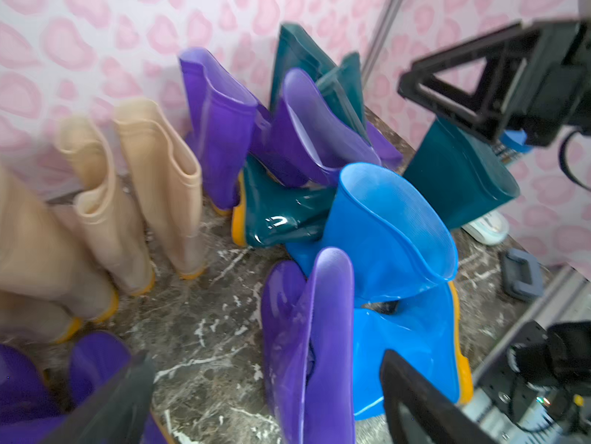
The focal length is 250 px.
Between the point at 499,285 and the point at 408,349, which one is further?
the point at 499,285

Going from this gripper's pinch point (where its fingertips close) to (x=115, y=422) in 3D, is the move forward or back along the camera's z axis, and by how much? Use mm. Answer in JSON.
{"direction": "back", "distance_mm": 28}

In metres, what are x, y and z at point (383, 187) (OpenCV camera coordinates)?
(0.108, -0.041, 0.331)

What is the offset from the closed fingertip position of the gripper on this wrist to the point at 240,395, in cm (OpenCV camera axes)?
(-7.8, 21.0, 29.5)

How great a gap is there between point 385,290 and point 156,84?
56.2 cm

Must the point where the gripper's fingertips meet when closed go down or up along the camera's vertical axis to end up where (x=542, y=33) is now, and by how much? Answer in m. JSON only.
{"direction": "up", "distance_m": 0.148}

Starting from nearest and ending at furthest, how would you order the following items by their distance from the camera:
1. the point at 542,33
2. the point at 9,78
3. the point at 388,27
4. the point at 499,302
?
the point at 542,33 < the point at 9,78 < the point at 499,302 < the point at 388,27

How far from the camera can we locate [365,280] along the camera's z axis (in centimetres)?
34.6

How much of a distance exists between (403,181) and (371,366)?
0.259 metres

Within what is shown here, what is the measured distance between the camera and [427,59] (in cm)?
19.6

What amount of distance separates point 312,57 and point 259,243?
0.315 meters

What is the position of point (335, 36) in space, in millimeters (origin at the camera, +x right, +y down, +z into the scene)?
(105, -480, 704)

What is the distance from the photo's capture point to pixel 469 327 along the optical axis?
54.5 cm

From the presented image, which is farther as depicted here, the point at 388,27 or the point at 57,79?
the point at 388,27

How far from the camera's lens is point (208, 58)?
0.364 meters

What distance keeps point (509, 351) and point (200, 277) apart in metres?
0.601

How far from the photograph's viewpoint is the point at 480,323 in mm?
554

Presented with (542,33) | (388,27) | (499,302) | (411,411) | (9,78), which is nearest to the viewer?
(411,411)

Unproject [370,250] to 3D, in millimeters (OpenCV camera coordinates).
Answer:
(89, 33, 317)

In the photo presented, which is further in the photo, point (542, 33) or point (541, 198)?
point (541, 198)

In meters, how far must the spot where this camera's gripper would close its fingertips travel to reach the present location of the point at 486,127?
0.210

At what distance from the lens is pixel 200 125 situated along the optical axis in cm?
39.4

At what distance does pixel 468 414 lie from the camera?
0.461 m

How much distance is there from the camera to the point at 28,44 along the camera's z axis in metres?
0.332

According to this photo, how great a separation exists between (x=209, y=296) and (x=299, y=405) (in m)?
0.322

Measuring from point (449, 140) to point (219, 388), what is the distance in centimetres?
50.7

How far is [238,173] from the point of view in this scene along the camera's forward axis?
452 mm
